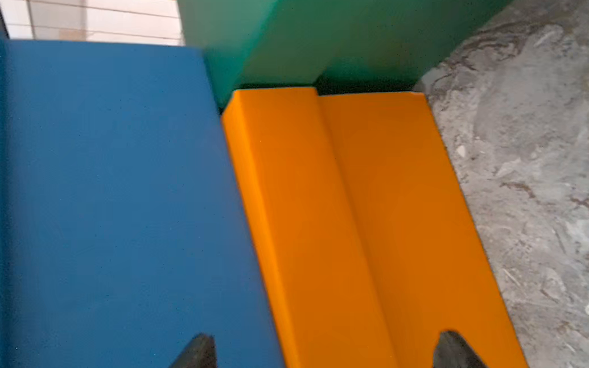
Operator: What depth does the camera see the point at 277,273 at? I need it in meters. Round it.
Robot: The depth is 0.15 meters.
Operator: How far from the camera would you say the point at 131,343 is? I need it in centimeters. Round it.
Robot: The camera is 13 centimeters from the point at 131,343.
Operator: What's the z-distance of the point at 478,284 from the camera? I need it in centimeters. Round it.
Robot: 19 centimeters, roughly.
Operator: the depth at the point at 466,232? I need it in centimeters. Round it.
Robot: 20 centimeters.
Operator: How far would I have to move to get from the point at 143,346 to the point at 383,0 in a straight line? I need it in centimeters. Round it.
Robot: I get 14 centimeters.
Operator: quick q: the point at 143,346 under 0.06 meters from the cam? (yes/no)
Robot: No.
